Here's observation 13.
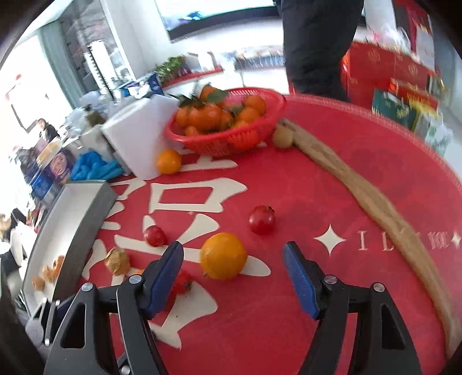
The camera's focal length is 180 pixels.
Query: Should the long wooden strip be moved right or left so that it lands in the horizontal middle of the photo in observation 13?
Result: Left
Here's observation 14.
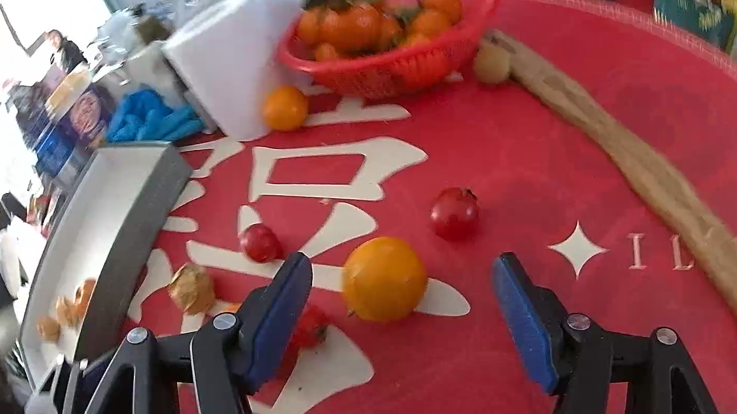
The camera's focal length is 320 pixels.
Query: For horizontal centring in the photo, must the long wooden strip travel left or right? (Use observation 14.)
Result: Left
